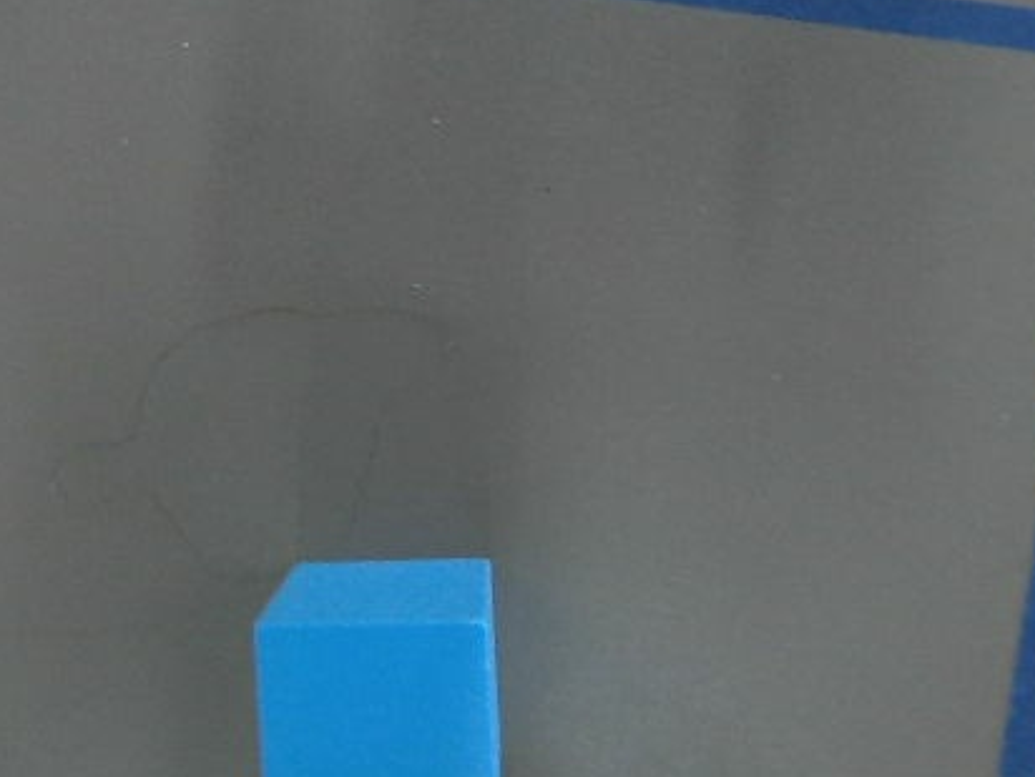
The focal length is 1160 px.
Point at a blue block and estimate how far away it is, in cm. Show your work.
Location: (375, 650)
Endpoints: (260, 707), (496, 700)
Apparent size = sqrt((496 - 260)^2 + (707 - 700)^2) = 236 px
Physical size ≈ 5.0 cm
Depth = focal length * physical size / apparent size = 1160 * 5.0 / 236 = 24.6 cm
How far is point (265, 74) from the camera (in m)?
0.293
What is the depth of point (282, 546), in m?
0.299
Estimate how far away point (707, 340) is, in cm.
28.9
